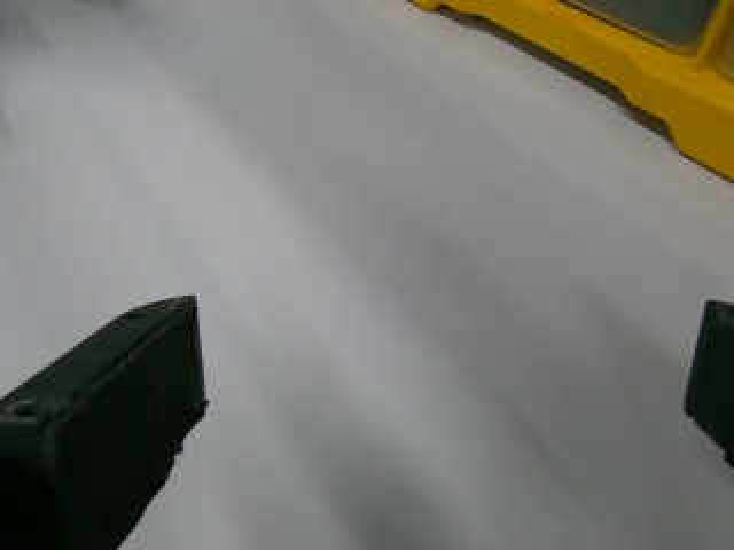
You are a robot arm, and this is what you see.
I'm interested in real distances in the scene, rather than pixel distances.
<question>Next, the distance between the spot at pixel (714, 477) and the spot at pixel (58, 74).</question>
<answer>About 0.312 m, straight-line.</answer>
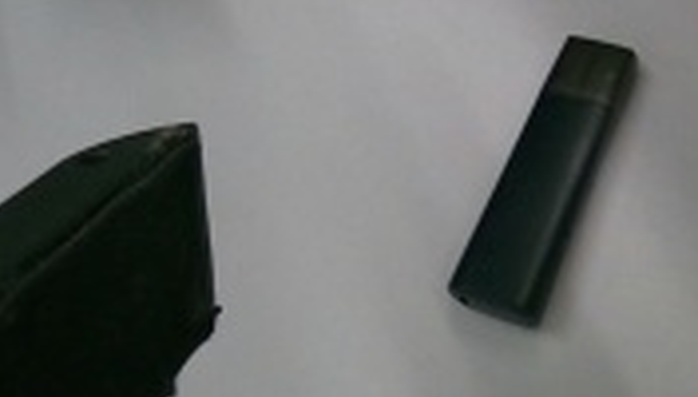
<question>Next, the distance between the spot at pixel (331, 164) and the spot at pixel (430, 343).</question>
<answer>About 0.047 m, straight-line.</answer>
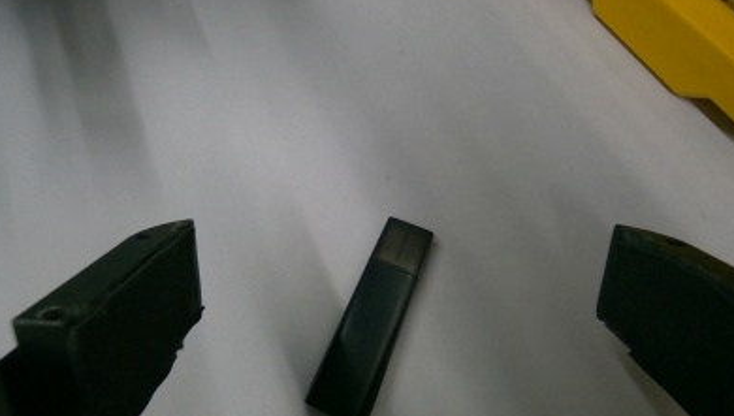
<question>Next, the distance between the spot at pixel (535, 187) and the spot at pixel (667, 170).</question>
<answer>About 0.046 m, straight-line.</answer>
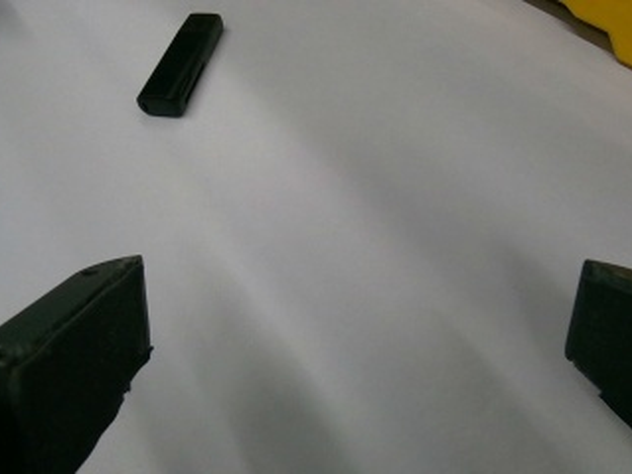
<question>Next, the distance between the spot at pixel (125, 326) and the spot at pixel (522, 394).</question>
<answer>About 0.099 m, straight-line.</answer>
